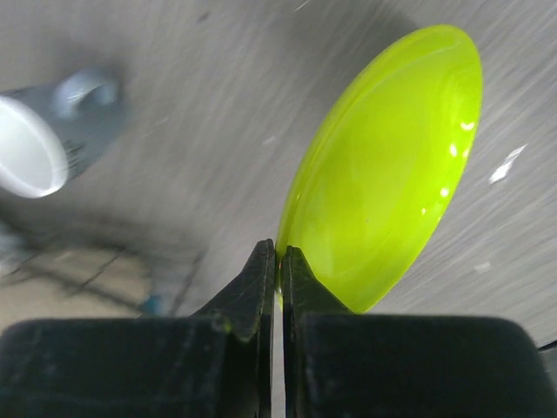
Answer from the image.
Question: What's the depth to the small grey mug seen at <38, 131>, in cm? Return JSON.
Answer: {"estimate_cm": 23.6}

Question: In this picture, how far from the camera is point <9, 171>, in cm? Return JSON.
Answer: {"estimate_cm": 26.9}

Question: What's the depth to point <461, 101>, in cm? Return JSON.
Answer: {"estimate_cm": 16.7}

